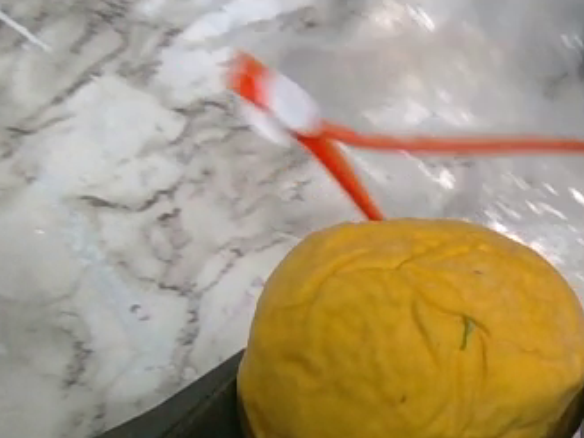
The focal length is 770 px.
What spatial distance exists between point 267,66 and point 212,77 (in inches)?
0.71

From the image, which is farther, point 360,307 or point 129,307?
point 129,307

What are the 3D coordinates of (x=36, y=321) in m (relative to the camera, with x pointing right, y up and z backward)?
(-0.076, -0.032, -0.256)

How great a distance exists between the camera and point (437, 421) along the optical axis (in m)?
0.105

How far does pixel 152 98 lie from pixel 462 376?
0.178 metres

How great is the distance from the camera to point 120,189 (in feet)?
0.850

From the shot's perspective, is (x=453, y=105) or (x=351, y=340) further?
(x=453, y=105)

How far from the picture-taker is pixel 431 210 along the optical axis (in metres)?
0.268

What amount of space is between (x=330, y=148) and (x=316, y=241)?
14.4cm

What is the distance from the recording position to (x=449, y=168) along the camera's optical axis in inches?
10.58

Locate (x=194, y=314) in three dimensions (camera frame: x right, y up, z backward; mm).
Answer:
(-30, -31, -260)

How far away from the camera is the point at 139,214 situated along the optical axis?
25.9 cm

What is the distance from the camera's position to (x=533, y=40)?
27.3 cm

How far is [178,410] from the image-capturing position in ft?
0.369

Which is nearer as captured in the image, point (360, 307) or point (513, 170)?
point (360, 307)

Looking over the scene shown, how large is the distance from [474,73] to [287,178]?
0.249ft

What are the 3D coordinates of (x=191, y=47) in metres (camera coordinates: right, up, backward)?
(-0.030, 0.054, -0.262)

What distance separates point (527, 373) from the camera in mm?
108

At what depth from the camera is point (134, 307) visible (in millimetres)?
259

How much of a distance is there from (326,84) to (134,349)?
10.6cm

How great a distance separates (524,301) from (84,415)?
18.1 cm
